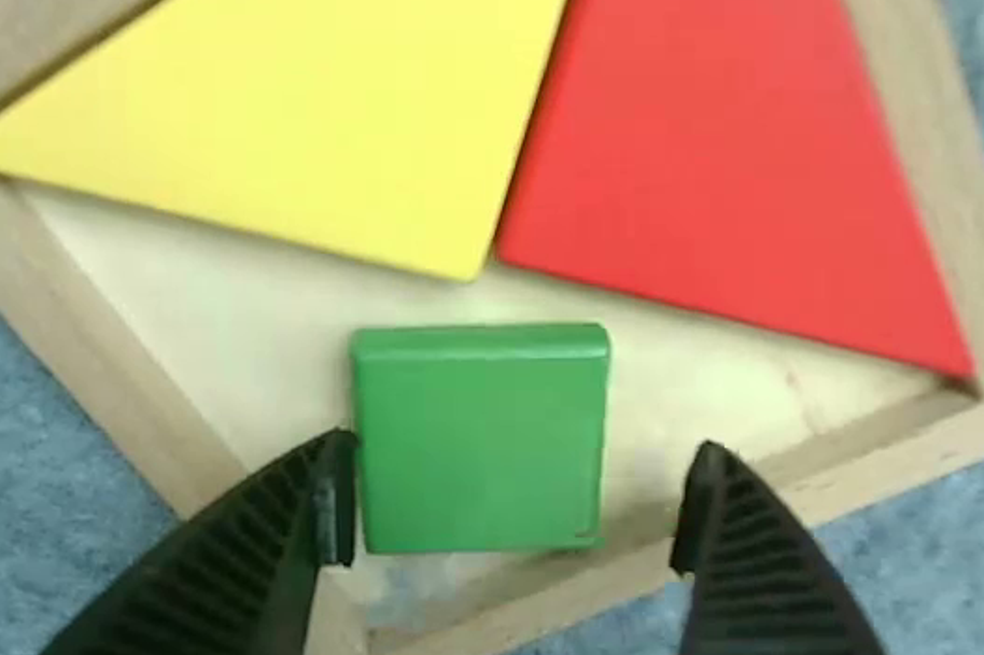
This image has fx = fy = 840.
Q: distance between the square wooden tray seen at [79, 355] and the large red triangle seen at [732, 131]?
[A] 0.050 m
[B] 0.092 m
[B] 0.092 m
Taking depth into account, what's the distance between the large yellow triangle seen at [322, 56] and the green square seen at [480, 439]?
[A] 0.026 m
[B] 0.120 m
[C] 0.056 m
[C] 0.056 m
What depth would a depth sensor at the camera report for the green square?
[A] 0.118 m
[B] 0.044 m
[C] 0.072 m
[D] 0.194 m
[A] 0.118 m
